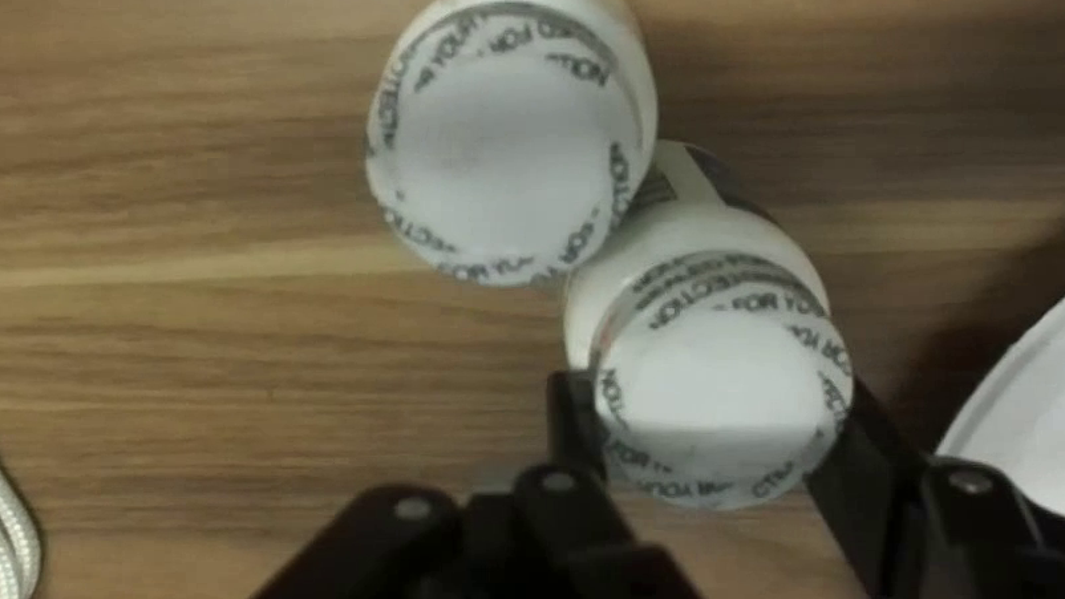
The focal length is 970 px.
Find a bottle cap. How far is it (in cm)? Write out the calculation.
Position in the image: (717, 353)
Edge pixels: (594, 405), (846, 353)
Size in pixels = √((846 − 594)² + (405 − 353)²) = 257 px
True size ≈ 3.8 cm
Depth = focal length × true size / size in pixels = 970 × 3.8 / 257 = 14.3 cm
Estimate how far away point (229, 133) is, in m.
0.226
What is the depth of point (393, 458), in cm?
25.7
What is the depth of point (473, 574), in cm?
11.6
